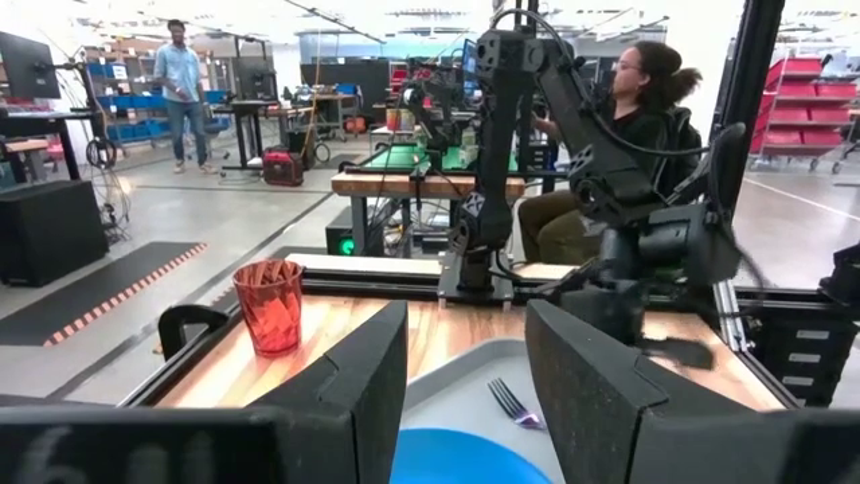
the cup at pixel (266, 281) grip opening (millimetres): 75
